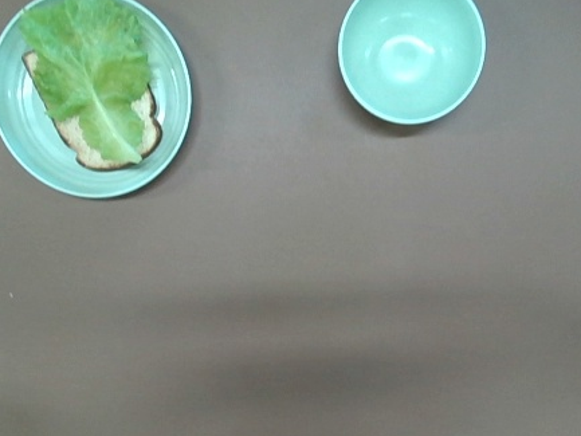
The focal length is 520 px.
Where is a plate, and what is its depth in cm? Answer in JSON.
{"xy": [24, 126], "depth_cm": 52.6}
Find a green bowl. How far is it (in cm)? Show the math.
Location: (412, 35)
Edges: (338, 47), (485, 47)
Size in the image = 485 - 338 = 147 px
Real size ≈ 13.5 cm
Distance = focal length · real size / size in the image = 520 · 13.5 / 147 = 47.8 cm
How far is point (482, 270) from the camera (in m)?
0.56
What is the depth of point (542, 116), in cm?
53.8
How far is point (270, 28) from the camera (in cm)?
52.5
